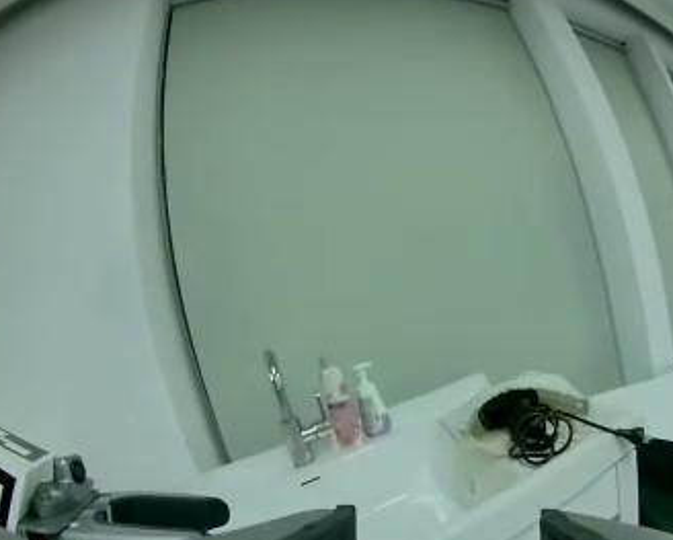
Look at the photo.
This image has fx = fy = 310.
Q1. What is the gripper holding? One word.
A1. Nothing

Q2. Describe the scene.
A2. A white sink with a chrome faucet stands in front of a large, plain greenish-grey panel with pale frames. A pink bottle and a white pump bottle are beside the faucet. To the right, a black object with a coiled cord rests on something cream-colored, and parts of a gripper show along the bottom edge.

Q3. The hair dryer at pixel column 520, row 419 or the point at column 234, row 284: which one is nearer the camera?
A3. The hair dryer at pixel column 520, row 419.

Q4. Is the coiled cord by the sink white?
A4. No, it's black.

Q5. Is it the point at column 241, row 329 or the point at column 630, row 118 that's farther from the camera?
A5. The point at column 630, row 118.

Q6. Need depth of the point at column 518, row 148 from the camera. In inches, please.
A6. 44.1 in.

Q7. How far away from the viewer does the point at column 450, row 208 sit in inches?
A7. 40.2 in.

